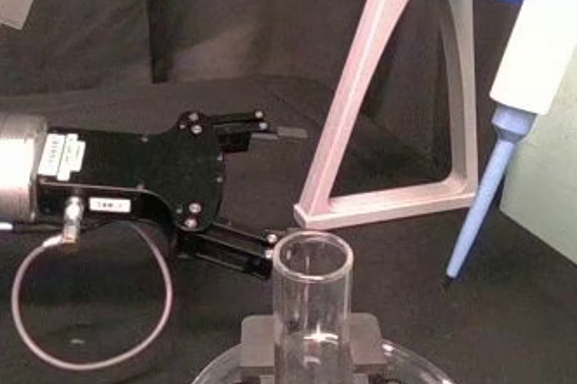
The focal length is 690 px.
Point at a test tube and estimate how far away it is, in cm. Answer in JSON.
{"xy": [299, 297], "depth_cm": 13.4}
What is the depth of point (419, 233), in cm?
54.4
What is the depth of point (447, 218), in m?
0.569
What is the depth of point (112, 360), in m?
0.358
